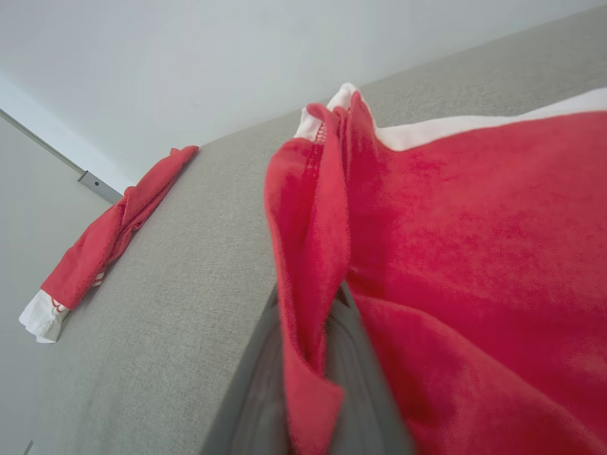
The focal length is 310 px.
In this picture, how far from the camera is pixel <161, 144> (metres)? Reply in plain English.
The camera is separated from pixel <161, 144> by 0.870 metres.
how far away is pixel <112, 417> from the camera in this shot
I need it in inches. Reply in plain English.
Measured from the camera, pixel <112, 417> is 9.8 inches away.
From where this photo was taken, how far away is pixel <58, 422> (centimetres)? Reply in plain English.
Pixel <58, 422> has a depth from the camera of 30.5 centimetres.
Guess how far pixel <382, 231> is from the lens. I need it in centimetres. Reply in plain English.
The camera is separated from pixel <382, 231> by 18.0 centimetres.
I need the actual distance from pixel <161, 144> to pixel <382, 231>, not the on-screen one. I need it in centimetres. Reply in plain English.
Taking depth into account, pixel <161, 144> and pixel <382, 231> are 84.3 centimetres apart.
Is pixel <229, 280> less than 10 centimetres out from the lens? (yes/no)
No
